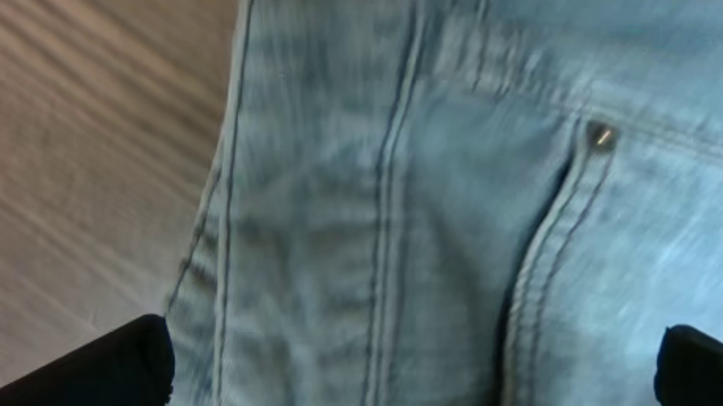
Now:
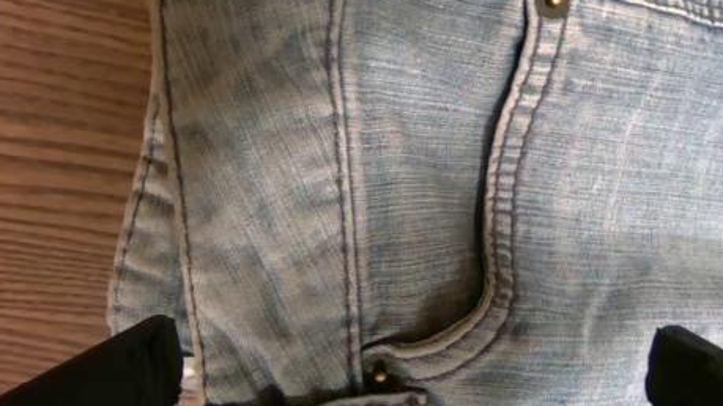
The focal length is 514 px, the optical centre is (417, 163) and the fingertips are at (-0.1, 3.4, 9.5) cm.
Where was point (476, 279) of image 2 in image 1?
[492, 394]
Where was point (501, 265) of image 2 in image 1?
[518, 383]
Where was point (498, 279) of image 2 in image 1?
[514, 398]
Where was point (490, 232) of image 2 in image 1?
[511, 347]
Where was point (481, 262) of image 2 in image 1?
[499, 377]
